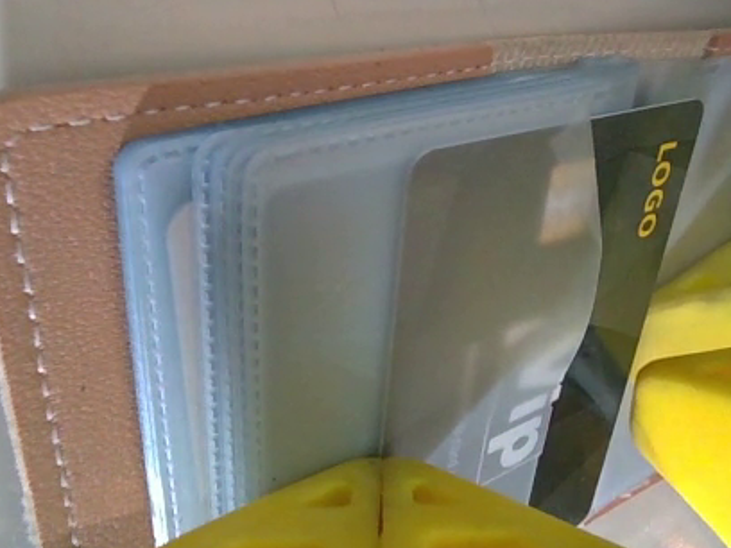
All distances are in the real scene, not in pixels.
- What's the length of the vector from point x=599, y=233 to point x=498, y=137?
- 29 mm.
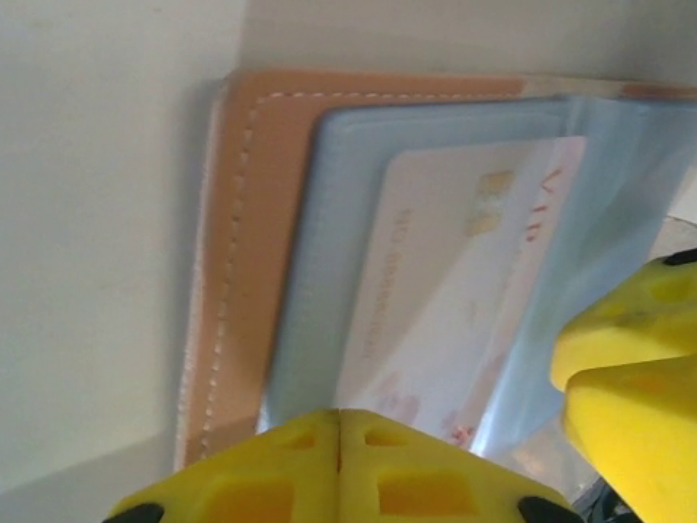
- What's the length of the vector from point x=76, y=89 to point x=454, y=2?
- 56 mm.
